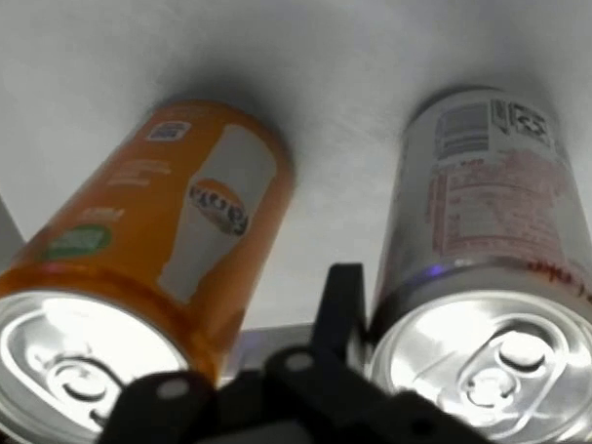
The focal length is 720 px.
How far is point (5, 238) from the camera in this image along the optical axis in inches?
11.46

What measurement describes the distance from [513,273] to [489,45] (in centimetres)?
9.8

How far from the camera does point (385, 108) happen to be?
9.18 inches

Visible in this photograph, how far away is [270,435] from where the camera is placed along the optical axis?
0.382 feet

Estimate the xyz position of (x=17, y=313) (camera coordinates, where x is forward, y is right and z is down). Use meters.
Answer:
(0.164, -0.058, 0.019)

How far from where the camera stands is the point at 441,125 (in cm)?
20.5

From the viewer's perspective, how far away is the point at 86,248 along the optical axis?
0.169 m

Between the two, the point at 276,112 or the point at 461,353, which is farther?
the point at 276,112

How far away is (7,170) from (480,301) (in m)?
0.198

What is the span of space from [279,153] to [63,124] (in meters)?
0.078

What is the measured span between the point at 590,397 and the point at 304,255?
13.9cm

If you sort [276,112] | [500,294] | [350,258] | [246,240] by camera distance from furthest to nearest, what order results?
[350,258], [276,112], [246,240], [500,294]

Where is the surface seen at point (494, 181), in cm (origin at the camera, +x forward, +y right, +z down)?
(17.1, 4.9, -1.0)

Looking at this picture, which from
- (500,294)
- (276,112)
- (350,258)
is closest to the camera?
(500,294)

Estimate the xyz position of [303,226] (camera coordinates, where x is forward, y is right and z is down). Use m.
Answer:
(0.263, 0.003, 0.002)

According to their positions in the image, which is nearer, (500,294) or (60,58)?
(500,294)

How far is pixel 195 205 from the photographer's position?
19.2cm

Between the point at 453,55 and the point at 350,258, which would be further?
the point at 350,258

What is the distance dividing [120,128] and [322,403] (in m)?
0.176

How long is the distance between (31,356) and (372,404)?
0.097 m

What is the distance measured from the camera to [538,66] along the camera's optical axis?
214mm

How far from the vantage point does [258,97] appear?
241 millimetres

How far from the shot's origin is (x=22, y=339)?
0.550 feet
